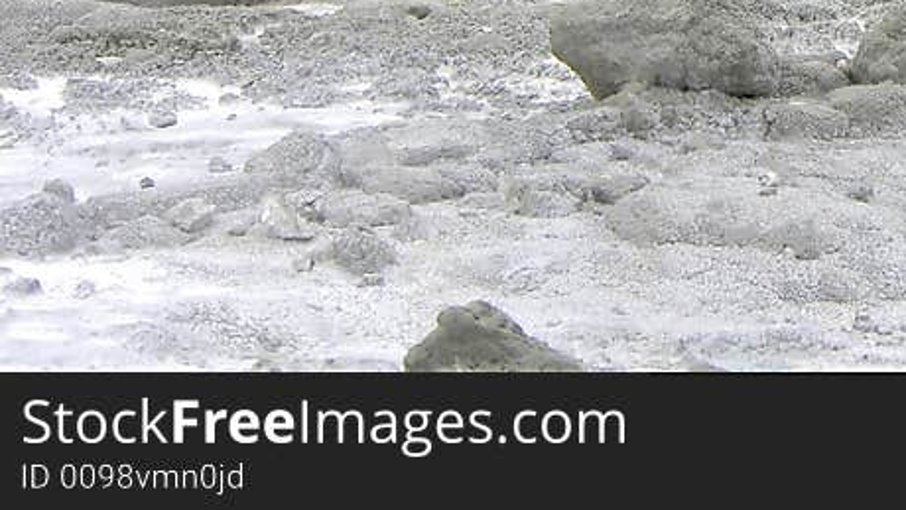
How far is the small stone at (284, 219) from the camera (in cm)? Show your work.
Edge pixels: (254, 226), (314, 226)
Physical size ≈ 13.9 cm
Size in pixels = 314 - 254 = 60 px
Focal length ≈ 5600 px
Depth = focal length · physical size / size in pixels = 5600 · 13.9 / 60 = 1297.3 cm
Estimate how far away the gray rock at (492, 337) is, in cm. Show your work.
Edge pixels: (402, 365), (583, 366)
Physical size ≈ 38.6 cm
Size in pixels = √((583 - 402)² + (366 - 365)²) = 181 px
Depth = focal length · physical size / size in pixels = 5600 · 38.6 / 181 = 1194.3 cm
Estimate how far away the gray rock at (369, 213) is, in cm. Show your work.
Edge pixels: (315, 208), (412, 213)
Physical size ≈ 22.4 cm
Size in pixels = √((412 - 315)² + (213 - 208)²) = 97 px
Depth = focal length · physical size / size in pixels = 5600 · 22.4 / 97 = 1293.2 cm
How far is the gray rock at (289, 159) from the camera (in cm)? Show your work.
Edge pixels: (245, 164), (332, 164)
Physical size ≈ 20.8 cm
Size in pixels = 332 - 245 = 87 px
Depth = focal length · physical size / size in pixels = 5600 · 20.8 / 87 = 1338.9 cm
